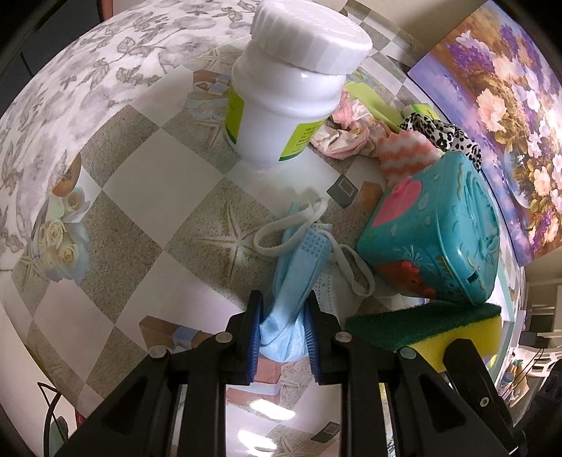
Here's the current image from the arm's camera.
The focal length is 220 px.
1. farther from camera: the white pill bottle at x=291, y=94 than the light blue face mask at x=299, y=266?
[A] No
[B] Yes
A
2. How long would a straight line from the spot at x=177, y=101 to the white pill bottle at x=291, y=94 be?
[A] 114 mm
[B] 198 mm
A
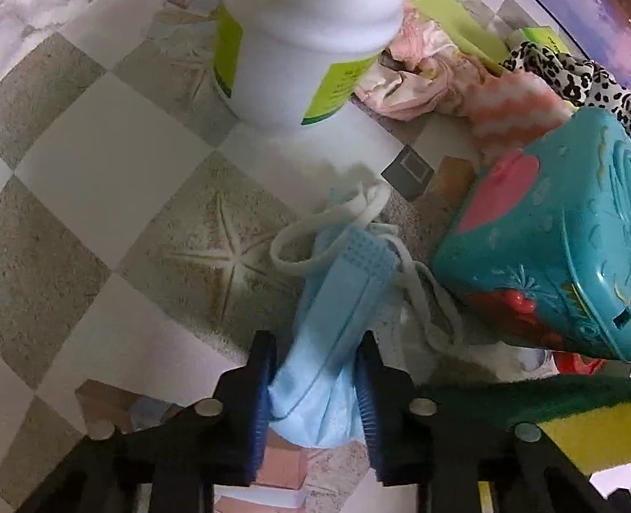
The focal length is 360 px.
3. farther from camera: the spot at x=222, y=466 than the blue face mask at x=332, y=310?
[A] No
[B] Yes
A
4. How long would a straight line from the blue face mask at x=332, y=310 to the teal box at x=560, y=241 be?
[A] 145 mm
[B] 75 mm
B
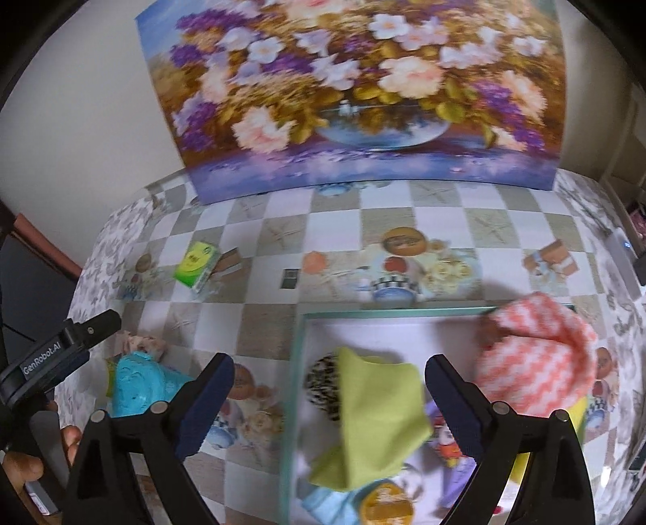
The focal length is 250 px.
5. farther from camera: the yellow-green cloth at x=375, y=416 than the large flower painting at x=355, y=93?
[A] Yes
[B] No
B
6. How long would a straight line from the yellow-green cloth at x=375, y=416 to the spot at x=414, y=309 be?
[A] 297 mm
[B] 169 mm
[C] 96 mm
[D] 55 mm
C
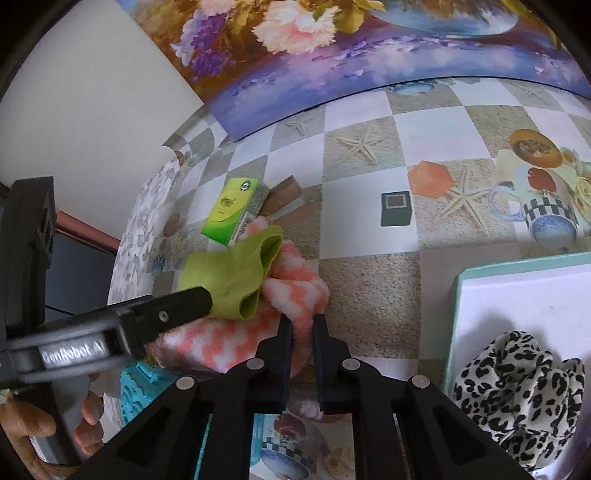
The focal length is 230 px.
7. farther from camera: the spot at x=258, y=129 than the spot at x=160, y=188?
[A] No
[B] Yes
A
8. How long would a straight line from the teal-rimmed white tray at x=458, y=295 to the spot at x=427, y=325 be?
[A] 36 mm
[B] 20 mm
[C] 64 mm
A
